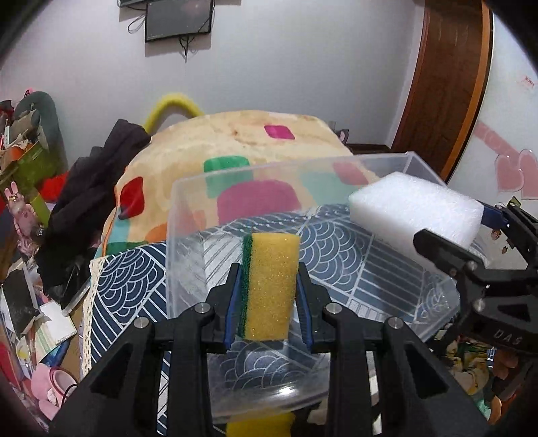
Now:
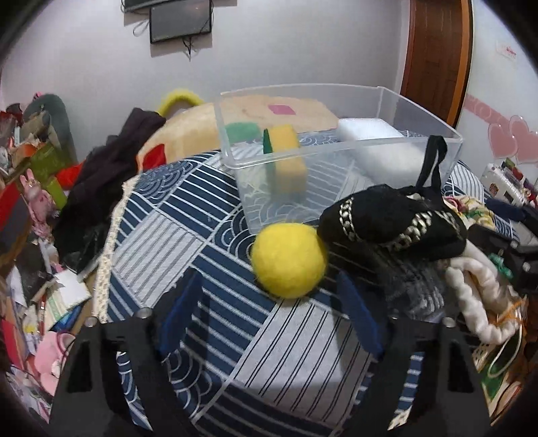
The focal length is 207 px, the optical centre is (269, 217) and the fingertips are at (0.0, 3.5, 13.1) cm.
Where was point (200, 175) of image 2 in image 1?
[166, 295]
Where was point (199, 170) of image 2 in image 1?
[165, 286]
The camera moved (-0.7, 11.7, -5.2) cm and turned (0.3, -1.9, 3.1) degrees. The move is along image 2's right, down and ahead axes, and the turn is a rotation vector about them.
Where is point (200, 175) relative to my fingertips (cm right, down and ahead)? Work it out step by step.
In image 1: (166, 295)
Lens distortion: too large to triangulate
Depth ≈ 20.9 cm
Right of the camera ≈ -7.3 cm
Down from the camera ≈ -4.5 cm
From the fingertips = (right, down, depth) - fingertips = (-7.3, -4.5, 20.9) - (0.0, 3.5, 13.1) = (-7.3, -8.0, 7.8) cm
Between the fingers? no
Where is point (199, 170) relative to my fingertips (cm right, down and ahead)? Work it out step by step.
In image 1: (165, 286)
Lens distortion: too large to triangulate
Depth ≈ 21.3 cm
Right of the camera ≈ -7.6 cm
Down from the camera ≈ -5.1 cm
From the fingertips = (right, down, depth) - fingertips = (-7.6, -5.1, 21.3) - (0.0, 3.5, 13.1) = (-7.6, -8.6, 8.2) cm
Between the fingers? no
